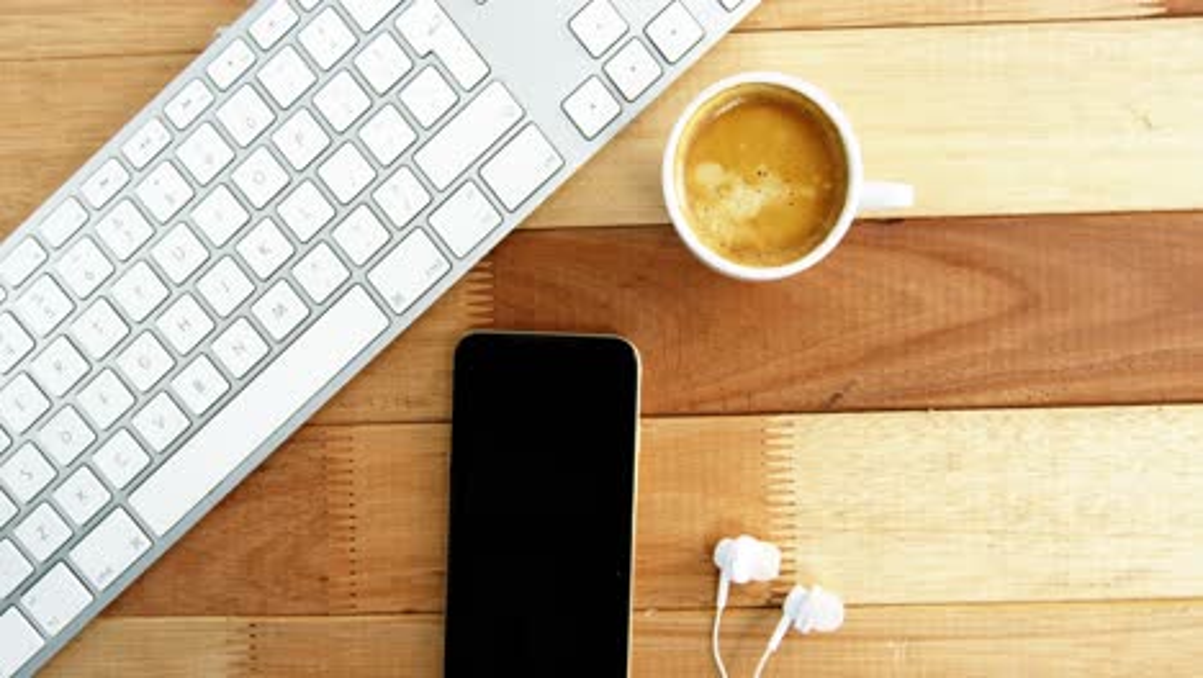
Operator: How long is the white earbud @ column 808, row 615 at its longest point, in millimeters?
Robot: around 24 millimeters
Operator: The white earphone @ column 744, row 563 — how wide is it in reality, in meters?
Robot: About 0.013 meters, judging by the image.
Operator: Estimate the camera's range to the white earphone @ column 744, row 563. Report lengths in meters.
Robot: 0.568 meters, roughly.
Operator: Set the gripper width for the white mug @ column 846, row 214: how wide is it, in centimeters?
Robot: 7.2 centimeters wide.
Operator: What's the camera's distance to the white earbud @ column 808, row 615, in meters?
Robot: Roughly 0.569 meters.
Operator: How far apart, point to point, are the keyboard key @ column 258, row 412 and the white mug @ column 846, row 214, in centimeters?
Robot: approx 18.5 centimeters
